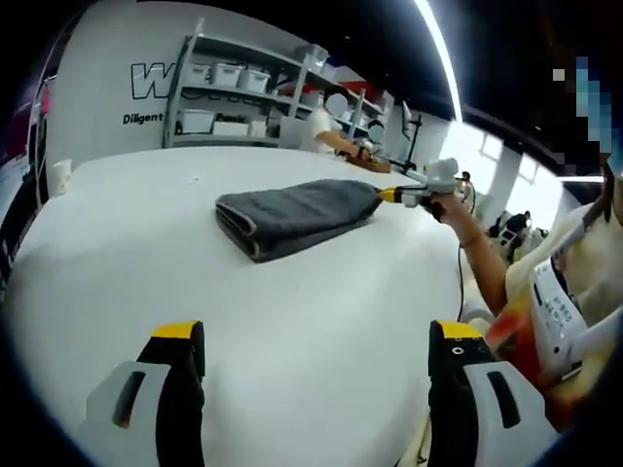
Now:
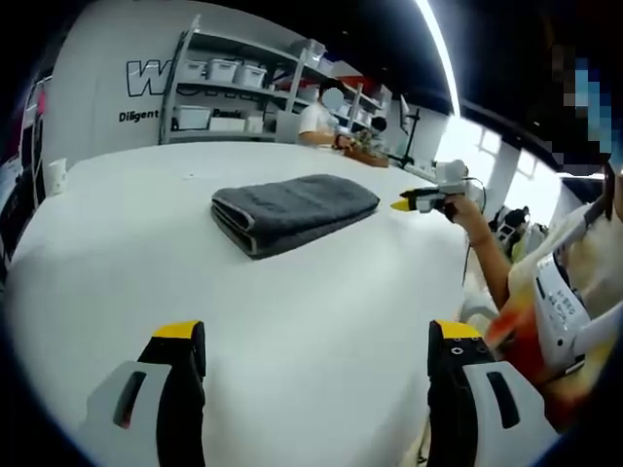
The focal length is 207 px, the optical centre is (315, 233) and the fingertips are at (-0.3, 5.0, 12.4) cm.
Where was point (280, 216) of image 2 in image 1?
[281, 221]
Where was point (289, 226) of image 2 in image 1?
[290, 231]
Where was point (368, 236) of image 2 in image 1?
[368, 242]
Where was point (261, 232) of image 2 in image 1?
[263, 237]
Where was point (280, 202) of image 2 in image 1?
[282, 208]
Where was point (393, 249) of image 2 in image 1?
[392, 255]
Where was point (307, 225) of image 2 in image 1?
[307, 230]
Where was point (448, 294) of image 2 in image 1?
[445, 298]
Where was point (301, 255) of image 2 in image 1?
[302, 259]
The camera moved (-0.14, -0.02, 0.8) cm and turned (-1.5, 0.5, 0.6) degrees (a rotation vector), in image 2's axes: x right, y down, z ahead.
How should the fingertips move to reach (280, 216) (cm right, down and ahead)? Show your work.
In image 1: (281, 221)
Lens distortion: small
Corrected for the turn = (281, 221) rotated by (1.5, -0.5, -0.6) degrees = (279, 216)
Disparity in x = 279 - 280 = -1 px, too small to triangulate
Estimated depth ~ 26.8 cm
Right of the camera = (x - centre x) * depth / focal length = (280 - 315) * 26.8 / 207 = -4.5 cm
Down from the camera = (y - centre y) * depth / focal length = (216 - 233) * 26.8 / 207 = -2.2 cm
From the fingertips = (right, down, depth) - fingertips = (-4.5, -2.2, 26.8) - (-0.3, 5.0, 12.4) = (-4.2, -7.2, 14.4) cm
Is that point where the fingertips would close? no
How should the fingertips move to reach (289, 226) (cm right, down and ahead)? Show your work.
In image 1: (290, 231)
Lens distortion: small
Corrected for the turn = (290, 231) rotated by (1.5, -0.5, -0.6) degrees = (288, 226)
Disparity in x = 288 - 289 = -1 px, too small to triangulate
Estimated depth ~ 26.8 cm
Right of the camera = (x - centre x) * depth / focal length = (289 - 315) * 26.8 / 207 = -3.4 cm
Down from the camera = (y - centre y) * depth / focal length = (226 - 233) * 26.8 / 207 = -0.9 cm
From the fingertips = (right, down, depth) - fingertips = (-3.4, -0.9, 26.8) - (-0.3, 5.0, 12.4) = (-3.1, -5.9, 14.4) cm
Is that point where the fingertips would close? no
